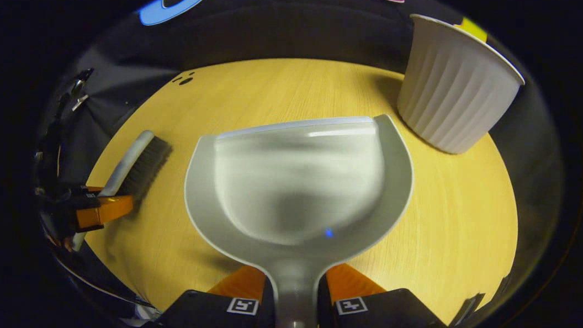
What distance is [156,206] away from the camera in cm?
22.4

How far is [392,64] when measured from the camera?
40.3cm

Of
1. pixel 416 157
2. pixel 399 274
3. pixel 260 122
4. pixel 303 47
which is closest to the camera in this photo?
pixel 399 274

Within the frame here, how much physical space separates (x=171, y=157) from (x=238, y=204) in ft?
0.748

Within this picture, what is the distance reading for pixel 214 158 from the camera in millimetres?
179

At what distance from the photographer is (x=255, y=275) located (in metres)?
0.095

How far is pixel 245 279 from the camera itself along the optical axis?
9.0 centimetres

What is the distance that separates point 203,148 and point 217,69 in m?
0.522

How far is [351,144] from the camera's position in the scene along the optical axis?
6.47 inches

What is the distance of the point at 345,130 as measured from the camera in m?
0.165

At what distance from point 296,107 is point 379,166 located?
0.747ft

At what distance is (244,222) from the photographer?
152 millimetres

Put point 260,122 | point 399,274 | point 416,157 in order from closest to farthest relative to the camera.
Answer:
1. point 399,274
2. point 416,157
3. point 260,122

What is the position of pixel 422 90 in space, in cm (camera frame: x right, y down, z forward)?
(20.2, -13.7, 19.8)

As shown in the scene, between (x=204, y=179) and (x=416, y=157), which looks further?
(x=416, y=157)

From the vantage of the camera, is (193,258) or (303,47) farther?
(303,47)

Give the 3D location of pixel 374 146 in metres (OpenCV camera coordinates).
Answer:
(0.081, -0.021, 0.161)

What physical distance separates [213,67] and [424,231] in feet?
2.571

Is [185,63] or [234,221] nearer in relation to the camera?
[234,221]

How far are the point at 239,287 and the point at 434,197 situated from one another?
267 mm

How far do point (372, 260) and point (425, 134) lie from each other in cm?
24.7

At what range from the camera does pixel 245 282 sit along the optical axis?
0.280 ft

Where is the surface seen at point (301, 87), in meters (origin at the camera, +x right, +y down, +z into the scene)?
(0.022, -0.200, 0.372)
